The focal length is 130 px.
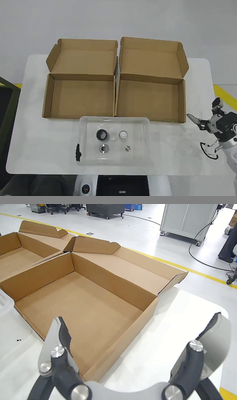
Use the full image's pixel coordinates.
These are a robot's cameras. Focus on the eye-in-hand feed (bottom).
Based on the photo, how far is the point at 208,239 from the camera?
2875mm

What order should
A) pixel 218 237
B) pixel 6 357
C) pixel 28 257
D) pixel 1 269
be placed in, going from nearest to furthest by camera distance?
pixel 6 357 < pixel 1 269 < pixel 28 257 < pixel 218 237

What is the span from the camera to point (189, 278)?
1.58 meters

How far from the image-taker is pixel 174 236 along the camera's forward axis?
2842 millimetres

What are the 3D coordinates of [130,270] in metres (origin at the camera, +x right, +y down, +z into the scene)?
(0.039, -0.106, 0.429)

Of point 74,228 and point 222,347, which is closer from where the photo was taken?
point 222,347

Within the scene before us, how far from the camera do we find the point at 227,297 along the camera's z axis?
132.5 cm

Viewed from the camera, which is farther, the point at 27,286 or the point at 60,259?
the point at 60,259

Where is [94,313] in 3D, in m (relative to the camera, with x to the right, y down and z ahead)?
(-0.066, 0.031, 0.341)

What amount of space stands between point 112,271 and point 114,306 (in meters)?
0.10

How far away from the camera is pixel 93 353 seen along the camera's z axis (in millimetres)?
264

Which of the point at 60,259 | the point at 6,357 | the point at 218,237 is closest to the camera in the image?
the point at 6,357

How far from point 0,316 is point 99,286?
0.835 ft

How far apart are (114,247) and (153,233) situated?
2.78 meters

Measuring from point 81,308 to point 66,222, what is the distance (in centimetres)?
353.5

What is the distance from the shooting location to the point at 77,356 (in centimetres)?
26.0

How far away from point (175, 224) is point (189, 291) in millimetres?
1948

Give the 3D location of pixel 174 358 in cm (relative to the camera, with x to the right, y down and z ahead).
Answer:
(12.0, 12.4, 25.2)

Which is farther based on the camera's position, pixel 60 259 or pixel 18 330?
pixel 60 259

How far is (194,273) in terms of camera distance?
5.543 feet

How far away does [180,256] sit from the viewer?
207.4 centimetres

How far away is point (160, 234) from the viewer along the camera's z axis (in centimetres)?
286.2

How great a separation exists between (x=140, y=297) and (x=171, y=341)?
13.4 cm
